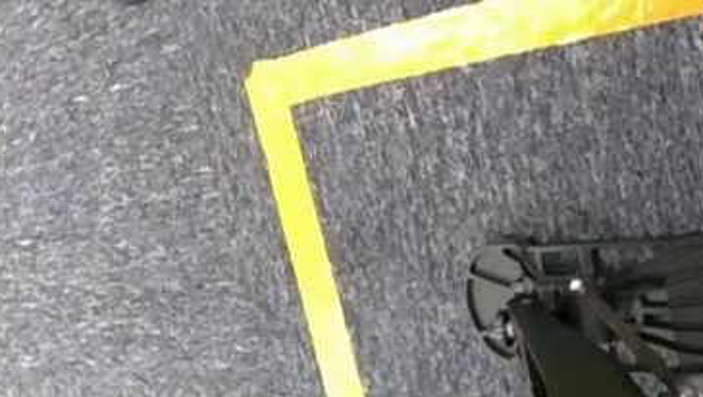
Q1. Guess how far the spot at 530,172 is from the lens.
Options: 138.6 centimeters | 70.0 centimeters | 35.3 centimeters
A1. 70.0 centimeters

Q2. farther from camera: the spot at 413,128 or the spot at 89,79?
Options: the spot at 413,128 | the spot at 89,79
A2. the spot at 89,79

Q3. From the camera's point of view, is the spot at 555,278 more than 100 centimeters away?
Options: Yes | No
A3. No

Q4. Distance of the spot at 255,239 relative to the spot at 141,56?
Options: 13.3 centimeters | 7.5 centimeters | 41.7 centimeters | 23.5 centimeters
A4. 23.5 centimeters

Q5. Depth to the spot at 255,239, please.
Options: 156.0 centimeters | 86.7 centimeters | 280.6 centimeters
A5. 86.7 centimeters

